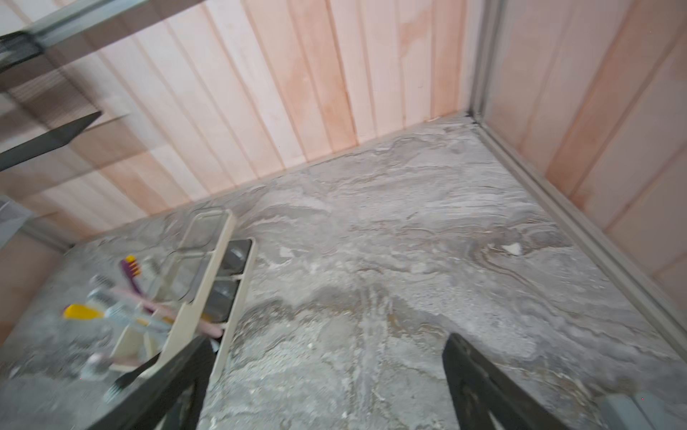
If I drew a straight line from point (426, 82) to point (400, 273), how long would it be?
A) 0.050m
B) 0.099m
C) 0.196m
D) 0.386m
D)
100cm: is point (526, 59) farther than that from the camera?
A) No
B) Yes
A)
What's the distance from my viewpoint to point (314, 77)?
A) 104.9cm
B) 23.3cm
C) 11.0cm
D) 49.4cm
D)
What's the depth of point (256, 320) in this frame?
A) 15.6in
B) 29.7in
A)
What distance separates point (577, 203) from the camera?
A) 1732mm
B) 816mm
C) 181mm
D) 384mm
D)
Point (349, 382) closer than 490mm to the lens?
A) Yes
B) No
A)
